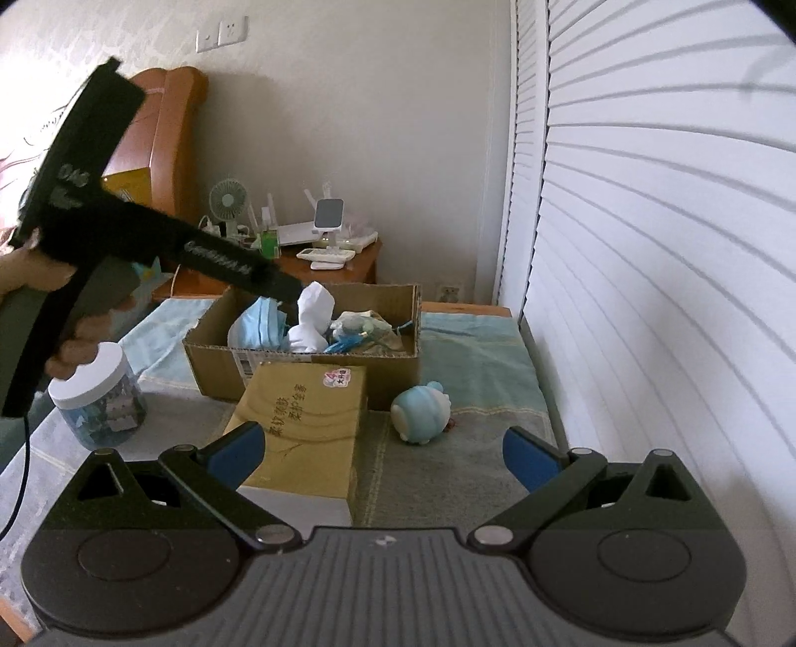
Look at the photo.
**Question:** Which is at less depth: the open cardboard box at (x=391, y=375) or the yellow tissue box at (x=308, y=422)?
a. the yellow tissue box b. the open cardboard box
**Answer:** a

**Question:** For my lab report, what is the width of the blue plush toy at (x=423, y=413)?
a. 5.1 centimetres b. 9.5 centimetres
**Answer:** a

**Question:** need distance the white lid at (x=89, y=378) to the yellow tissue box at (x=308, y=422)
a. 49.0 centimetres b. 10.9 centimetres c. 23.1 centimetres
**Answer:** c

